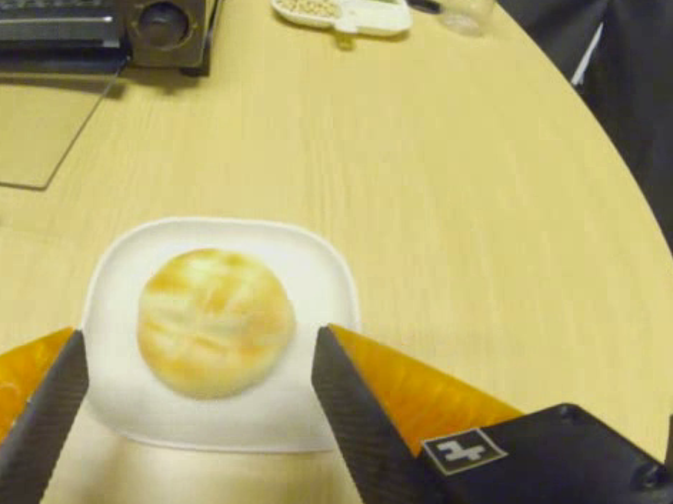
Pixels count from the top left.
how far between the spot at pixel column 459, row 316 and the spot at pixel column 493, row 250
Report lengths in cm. Roughly 6.0 cm.
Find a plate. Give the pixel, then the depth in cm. column 216, row 423, 19.3 cm
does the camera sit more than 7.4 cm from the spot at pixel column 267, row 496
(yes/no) Yes.
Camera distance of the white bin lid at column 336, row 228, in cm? I can't spot any white bin lid.
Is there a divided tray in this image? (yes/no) Yes.
